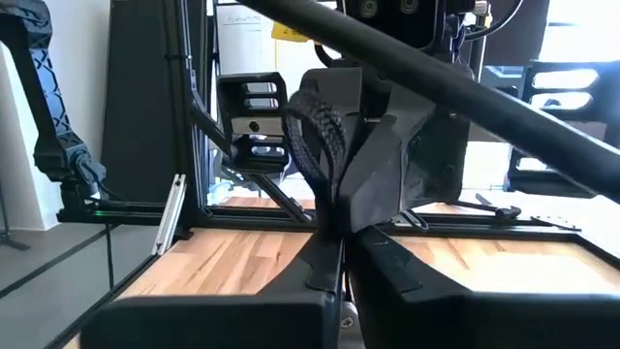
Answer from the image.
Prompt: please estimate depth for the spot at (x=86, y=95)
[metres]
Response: Approximately 2.32 m

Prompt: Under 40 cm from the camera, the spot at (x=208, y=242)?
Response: No

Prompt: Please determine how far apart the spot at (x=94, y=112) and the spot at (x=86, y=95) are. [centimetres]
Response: Approximately 14 cm

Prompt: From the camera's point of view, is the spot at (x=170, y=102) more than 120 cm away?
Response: No

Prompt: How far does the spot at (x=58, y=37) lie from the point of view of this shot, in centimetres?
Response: Approximately 211 cm

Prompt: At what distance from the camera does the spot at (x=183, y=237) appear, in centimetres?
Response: Approximately 57 cm

